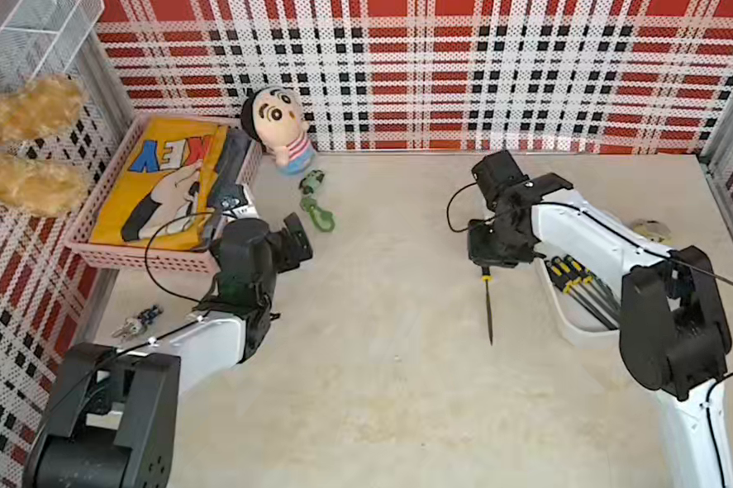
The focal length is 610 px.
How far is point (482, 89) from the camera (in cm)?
118.5
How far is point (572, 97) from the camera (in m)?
1.19
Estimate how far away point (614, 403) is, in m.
0.92
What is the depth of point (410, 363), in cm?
95.5
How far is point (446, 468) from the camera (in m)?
0.85
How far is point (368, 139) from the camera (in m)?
1.28
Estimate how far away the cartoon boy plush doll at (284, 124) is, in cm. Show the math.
True span ≈ 17.6 cm
Edges: (251, 92), (316, 157)
Apparent span = √((316 − 251)² + (157 − 92)²) = 92 px
Distance = focal length × true span / apparent span = 610 × 17.6 / 92 = 116.7 cm
